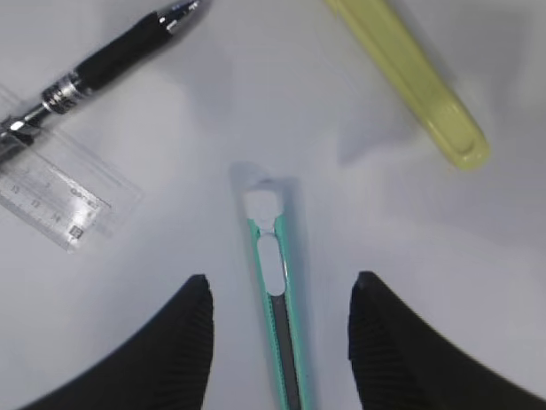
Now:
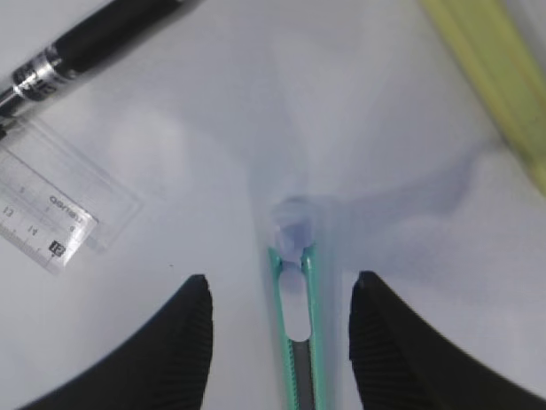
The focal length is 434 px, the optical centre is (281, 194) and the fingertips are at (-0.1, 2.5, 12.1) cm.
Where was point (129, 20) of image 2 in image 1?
[135, 48]
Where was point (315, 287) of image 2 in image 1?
[286, 248]
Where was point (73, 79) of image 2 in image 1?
[89, 95]
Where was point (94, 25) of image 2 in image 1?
[108, 52]
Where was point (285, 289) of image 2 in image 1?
[262, 251]
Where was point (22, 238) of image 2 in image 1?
[46, 224]
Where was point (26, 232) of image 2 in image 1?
[49, 220]
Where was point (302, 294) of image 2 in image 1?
[276, 254]
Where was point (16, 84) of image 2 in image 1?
[44, 101]
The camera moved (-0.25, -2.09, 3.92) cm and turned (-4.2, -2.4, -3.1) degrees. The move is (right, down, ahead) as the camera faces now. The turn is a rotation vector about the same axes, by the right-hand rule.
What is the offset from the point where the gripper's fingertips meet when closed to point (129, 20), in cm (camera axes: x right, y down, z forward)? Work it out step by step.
In image 1: (135, 48)
Lens distortion: small
With the camera's turn undone = (135, 48) rotated by (4.2, 2.4, 3.1) degrees = (160, 6)
Parallax in x = 160 - 129 = 31 px
Pixels from centre = 160 - 281 = -121 px
Depth = (focal length * move right - pixels from centre * move ahead) / parallax = (434 * (-0.25) - (-121) * 3.92) / 31 = (-108.5 - (-474.32)) / 31 = 365.82 / 31 = 11.8 cm
Right of the camera = (x - centre x) * depth / focal length = (129 - 281) * 11.8 / 434 = -4.1 cm
Down from the camera = (y - centre y) * depth / focal length = (20 - 194) * 11.8 / 434 = -4.7 cm
From the fingertips = (right, down, depth) - fingertips = (-4.1, -4.7, 11.8) - (-0.1, 2.5, 12.1) = (-4.0, -7.2, -0.3) cm
Between the fingers? no
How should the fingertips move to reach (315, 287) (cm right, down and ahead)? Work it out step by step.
In image 1: (286, 248)
Lens distortion: small
With the camera's turn undone = (286, 248) rotated by (4.2, 2.4, 3.1) degrees = (302, 217)
Parallax in y = 217 - 287 = -70 px
Pixels from centre = 217 - 194 = 23 px
Depth = (focal length * move down - pixels from centre * move ahead) / parallax = (434 * (-2.09) - 23 * 3.92) / (-70) = (-907.06 - 90.16) / (-70) = -997.22 / (-70) = 14.2 cm
Right of the camera = (x - centre x) * depth / focal length = (315 - 281) * 14.2 / 434 = 1.1 cm
Down from the camera = (y - centre y) * depth / focal length = (287 - 194) * 14.2 / 434 = 3.0 cm
From the fingertips = (right, down, depth) - fingertips = (1.1, 3.0, 14.2) - (-0.1, 2.5, 12.1) = (1.2, 0.5, 2.1) cm
Between the fingers? no
